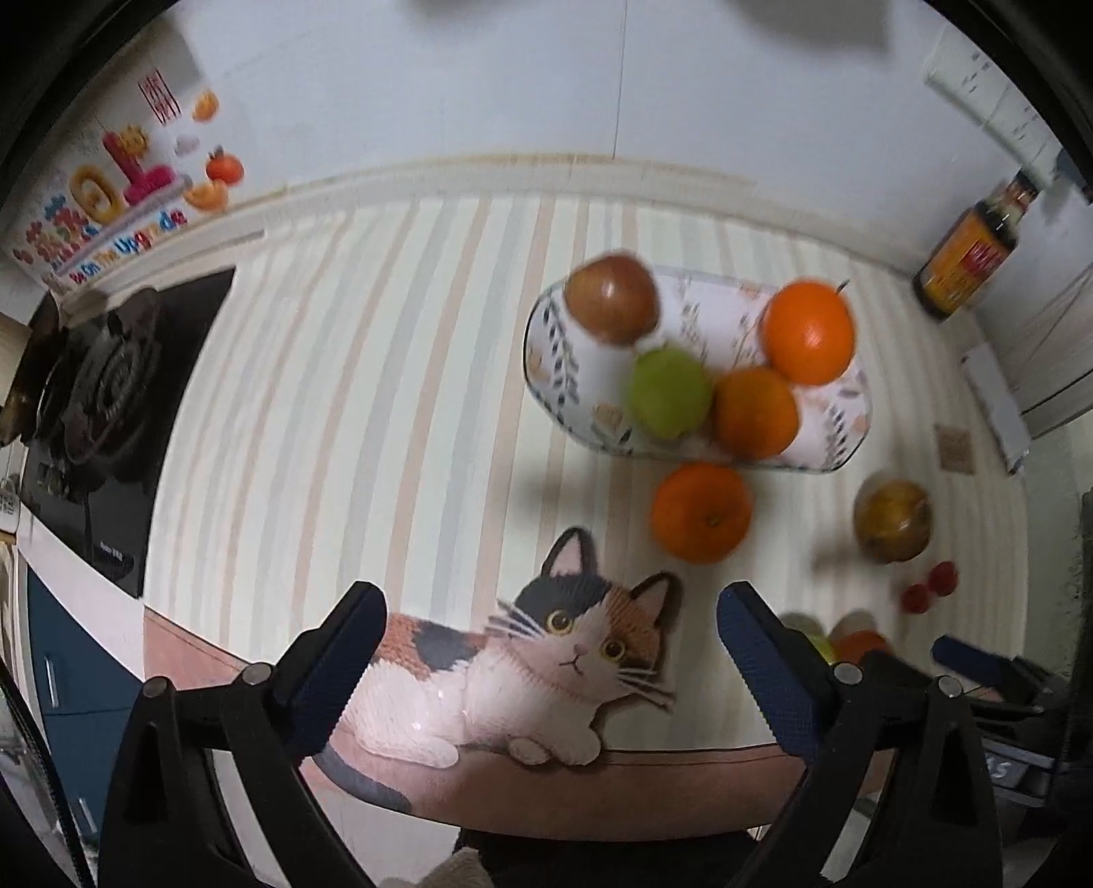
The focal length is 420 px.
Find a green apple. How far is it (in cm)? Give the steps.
Position in the image: (669, 396)
Edges: (648, 351), (688, 432)
Span in the image = sqrt((688 - 648)^2 + (432 - 351)^2) = 90 px
Physical span ≈ 5.4 cm
Distance = focal length * physical span / span in the image = 420 * 5.4 / 90 = 25.2 cm
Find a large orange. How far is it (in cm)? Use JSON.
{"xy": [806, 331], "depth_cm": 23.5}
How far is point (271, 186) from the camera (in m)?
0.328
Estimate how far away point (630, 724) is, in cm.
23.2
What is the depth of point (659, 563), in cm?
26.2
